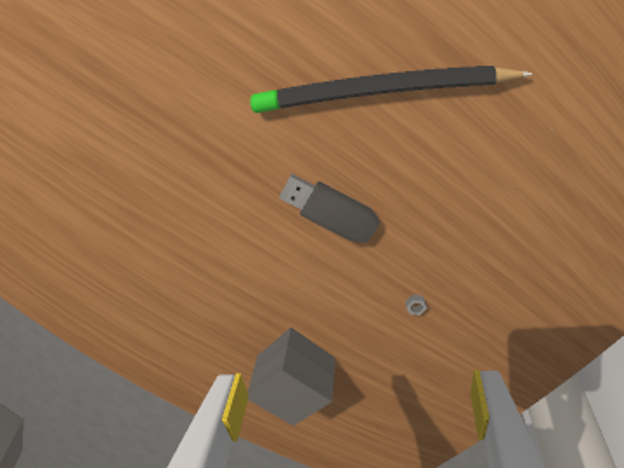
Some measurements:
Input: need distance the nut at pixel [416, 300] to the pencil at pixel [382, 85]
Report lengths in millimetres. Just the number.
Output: 110
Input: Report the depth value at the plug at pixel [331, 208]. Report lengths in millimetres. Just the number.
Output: 193
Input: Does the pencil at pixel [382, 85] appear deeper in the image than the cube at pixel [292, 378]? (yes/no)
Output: No
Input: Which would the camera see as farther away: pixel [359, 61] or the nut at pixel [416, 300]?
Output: nut at pixel [416, 300]
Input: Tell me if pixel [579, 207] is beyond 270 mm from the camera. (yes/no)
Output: No
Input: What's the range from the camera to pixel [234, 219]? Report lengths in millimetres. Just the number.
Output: 211
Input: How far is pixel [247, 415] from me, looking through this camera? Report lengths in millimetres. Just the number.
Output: 287
